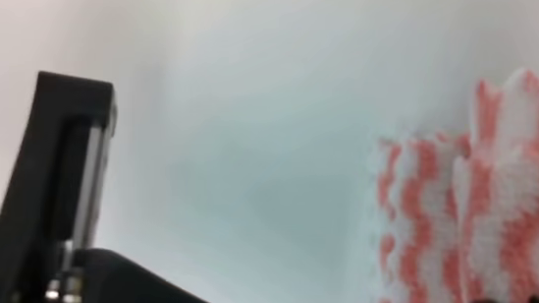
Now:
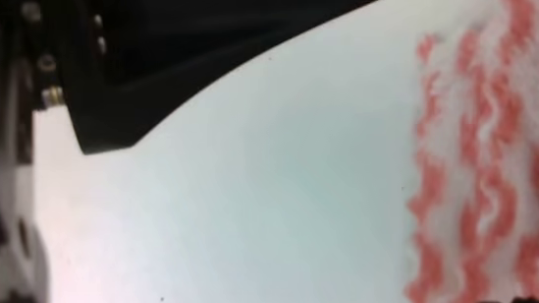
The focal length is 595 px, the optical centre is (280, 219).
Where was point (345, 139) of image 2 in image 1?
[269, 257]
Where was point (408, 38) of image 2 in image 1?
[312, 180]
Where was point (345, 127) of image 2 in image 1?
[268, 248]
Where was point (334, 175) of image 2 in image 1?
[262, 287]
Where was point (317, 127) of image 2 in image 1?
[246, 248]
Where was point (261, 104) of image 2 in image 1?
[199, 231]
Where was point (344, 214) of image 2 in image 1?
out of view
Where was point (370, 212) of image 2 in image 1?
out of view
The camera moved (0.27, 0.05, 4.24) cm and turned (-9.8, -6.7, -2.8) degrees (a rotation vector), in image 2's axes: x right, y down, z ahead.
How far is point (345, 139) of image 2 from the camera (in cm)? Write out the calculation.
Match in image 1: (269, 257)
Lens distortion: small
Corrected for the turn = (269, 257) rotated by (9.8, 6.7, 2.8) degrees = (340, 156)
Shift in y = 156 - 139 = 17 px
Pixels from centre = 156 - 219 = -63 px
Depth = (focal length * move down - pixels from centre * move ahead) / shift = (595 * 0.05 - (-63) * 4.24) / 17 = (29.75 - (-267.12)) / 17 = 296.87 / 17 = 17.5 cm
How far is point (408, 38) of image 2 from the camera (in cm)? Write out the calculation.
Match in image 1: (312, 180)
Lens distortion: small
Corrected for the turn = (312, 180) rotated by (9.8, 6.7, 2.8) degrees = (389, 78)
Shift in y = 78 - 38 = 40 px
Pixels from centre = 78 - 219 = -141 px
Depth = (focal length * move down - pixels from centre * move ahead) / shift = (595 * 0.05 - (-141) * 4.24) / 40 = (29.75 - (-597.84)) / 40 = 627.59 / 40 = 15.7 cm
